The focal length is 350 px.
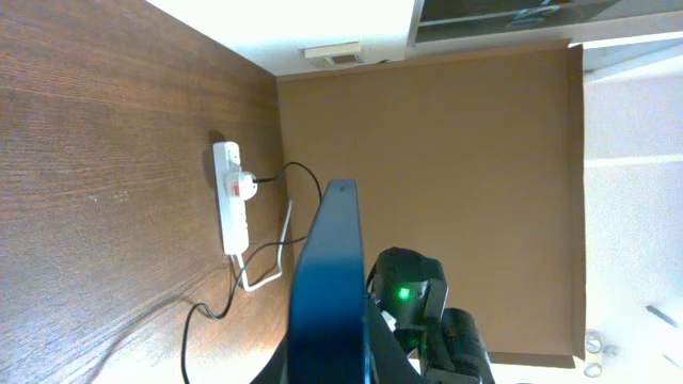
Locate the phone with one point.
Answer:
(332, 268)

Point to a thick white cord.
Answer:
(265,281)

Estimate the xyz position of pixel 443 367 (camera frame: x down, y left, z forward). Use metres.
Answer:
(0.169, -0.098, 0.332)

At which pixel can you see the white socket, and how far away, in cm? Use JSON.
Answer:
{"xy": [229, 203], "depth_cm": 62.0}

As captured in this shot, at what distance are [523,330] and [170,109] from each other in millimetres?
1021

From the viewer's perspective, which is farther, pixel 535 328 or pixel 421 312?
pixel 535 328

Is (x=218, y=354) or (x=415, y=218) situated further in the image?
(x=415, y=218)

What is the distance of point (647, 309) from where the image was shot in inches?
59.50

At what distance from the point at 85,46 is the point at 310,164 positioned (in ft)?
2.155

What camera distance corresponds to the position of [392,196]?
37.91 inches

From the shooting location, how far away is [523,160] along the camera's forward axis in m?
0.897

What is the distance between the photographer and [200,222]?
0.559 m

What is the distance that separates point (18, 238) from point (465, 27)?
2.938 feet

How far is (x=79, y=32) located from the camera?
0.358 meters

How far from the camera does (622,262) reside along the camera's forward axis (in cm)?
140.1

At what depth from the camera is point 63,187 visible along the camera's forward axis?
1.086 ft

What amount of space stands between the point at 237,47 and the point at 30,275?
541mm

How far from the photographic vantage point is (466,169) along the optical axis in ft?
3.021

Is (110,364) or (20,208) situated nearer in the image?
(20,208)

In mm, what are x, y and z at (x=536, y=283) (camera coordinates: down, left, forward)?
(247, -529, 937)
